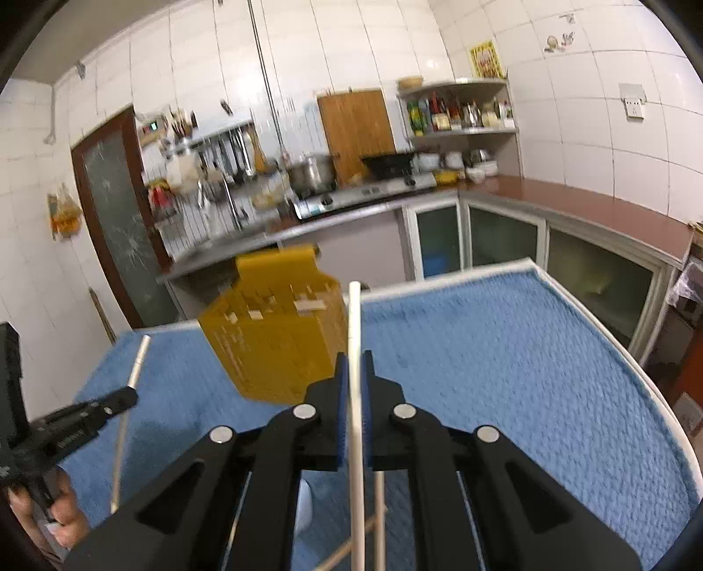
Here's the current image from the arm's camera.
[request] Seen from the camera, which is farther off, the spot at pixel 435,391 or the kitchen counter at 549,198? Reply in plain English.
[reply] Between the spot at pixel 435,391 and the kitchen counter at 549,198, the object deeper in the scene is the kitchen counter at 549,198.
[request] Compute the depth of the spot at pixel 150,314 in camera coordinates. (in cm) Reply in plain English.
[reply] The camera's distance to the spot at pixel 150,314 comes out to 165.7cm.
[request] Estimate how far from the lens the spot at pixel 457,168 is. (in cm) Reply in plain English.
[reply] The z-distance from the camera to the spot at pixel 457,168 is 153.4cm.
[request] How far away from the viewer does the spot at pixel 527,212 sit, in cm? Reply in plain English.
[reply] Looking through the camera, the spot at pixel 527,212 is about 83.6cm away.
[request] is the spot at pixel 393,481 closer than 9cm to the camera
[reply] no
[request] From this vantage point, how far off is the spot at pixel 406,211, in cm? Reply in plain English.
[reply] The depth of the spot at pixel 406,211 is 120.8cm.
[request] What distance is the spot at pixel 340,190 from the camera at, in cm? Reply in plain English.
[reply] Relative to the camera, the spot at pixel 340,190 sits at a depth of 120.4cm.
